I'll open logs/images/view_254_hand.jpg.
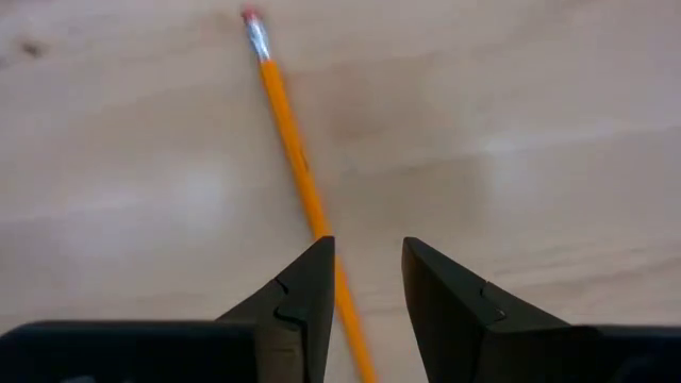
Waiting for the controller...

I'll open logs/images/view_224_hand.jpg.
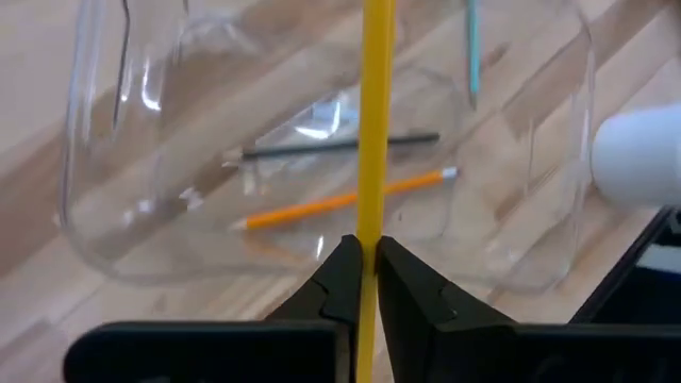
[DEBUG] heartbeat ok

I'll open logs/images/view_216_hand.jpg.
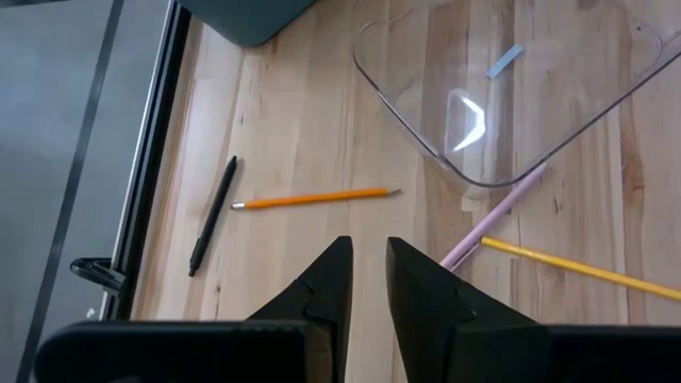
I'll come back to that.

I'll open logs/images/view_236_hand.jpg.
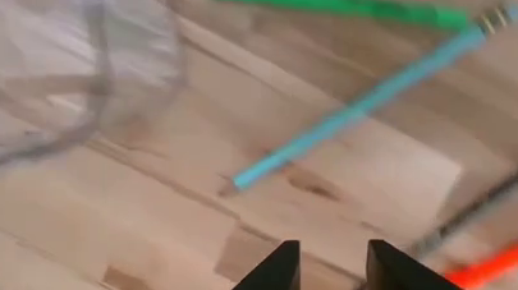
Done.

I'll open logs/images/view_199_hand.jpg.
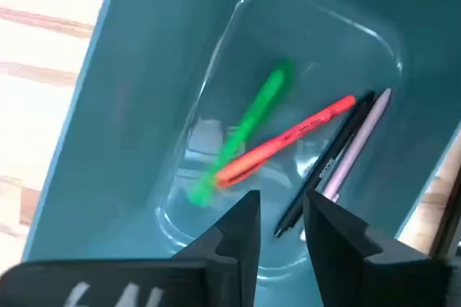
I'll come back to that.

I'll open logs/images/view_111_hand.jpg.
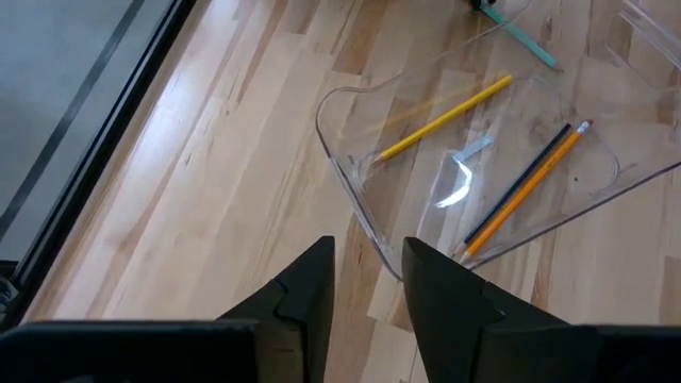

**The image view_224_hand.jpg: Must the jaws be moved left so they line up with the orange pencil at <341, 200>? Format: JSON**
{"value": true}

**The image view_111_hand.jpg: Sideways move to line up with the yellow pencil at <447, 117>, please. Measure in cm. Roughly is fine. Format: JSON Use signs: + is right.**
{"right_cm": 10}

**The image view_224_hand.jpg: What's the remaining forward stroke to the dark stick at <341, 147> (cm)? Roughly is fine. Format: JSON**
{"value_cm": 17}

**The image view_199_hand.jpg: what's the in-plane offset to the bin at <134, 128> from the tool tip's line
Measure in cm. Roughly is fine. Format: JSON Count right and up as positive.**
{"right_cm": -9, "up_cm": 1}

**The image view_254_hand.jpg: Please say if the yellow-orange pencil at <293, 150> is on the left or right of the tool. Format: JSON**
{"value": "left"}

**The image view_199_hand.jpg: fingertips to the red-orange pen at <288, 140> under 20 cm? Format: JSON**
{"value": true}

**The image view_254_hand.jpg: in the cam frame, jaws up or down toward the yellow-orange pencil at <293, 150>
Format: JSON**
{"value": "up"}

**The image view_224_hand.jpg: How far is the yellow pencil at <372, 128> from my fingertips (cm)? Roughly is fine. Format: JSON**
{"value_cm": 4}

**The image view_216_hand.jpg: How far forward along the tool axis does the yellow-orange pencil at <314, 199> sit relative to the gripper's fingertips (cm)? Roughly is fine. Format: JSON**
{"value_cm": 25}

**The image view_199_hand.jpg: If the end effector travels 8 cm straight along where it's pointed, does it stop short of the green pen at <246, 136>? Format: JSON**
{"value": true}

